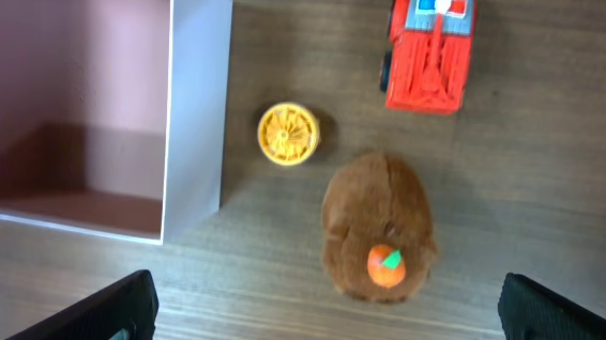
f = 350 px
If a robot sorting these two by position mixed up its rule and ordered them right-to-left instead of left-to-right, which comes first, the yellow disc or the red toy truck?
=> the red toy truck
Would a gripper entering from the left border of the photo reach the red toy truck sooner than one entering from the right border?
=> no
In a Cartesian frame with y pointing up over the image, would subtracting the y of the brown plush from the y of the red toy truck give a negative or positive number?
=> positive
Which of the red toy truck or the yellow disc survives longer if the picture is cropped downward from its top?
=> the yellow disc
